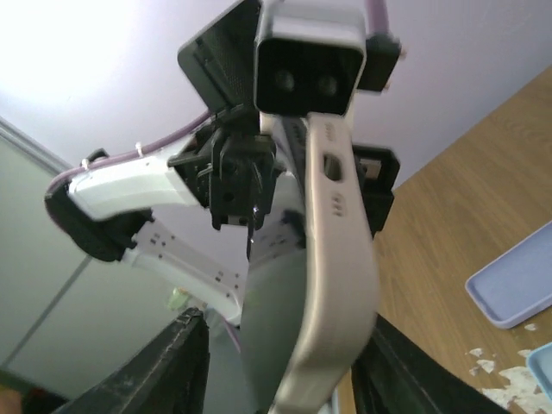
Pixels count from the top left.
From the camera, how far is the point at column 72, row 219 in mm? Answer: 407
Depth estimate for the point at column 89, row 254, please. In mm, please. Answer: 441
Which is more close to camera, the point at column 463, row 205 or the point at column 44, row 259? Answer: point at column 463, row 205
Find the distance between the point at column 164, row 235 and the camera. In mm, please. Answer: 479
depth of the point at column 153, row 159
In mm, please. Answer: 339
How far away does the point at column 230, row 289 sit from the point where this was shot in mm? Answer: 493
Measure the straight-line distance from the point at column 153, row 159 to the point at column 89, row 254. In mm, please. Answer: 193
